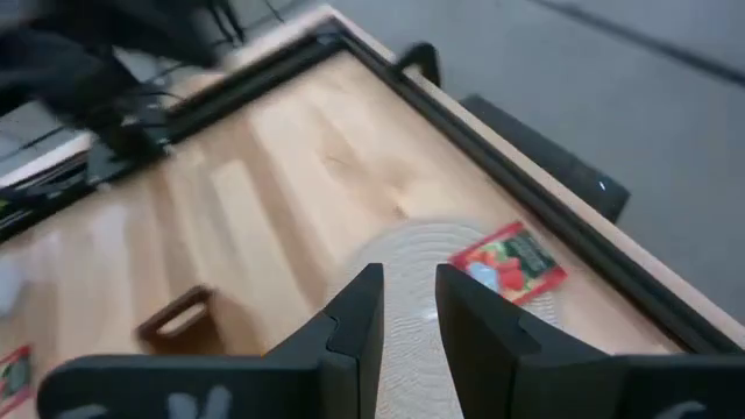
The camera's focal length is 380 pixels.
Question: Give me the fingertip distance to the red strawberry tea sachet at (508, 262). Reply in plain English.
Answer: It's 24 cm.

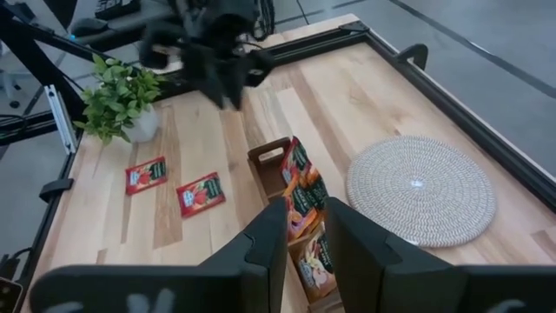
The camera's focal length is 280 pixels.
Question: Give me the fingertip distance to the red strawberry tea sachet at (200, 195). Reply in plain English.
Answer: It's 39 cm.

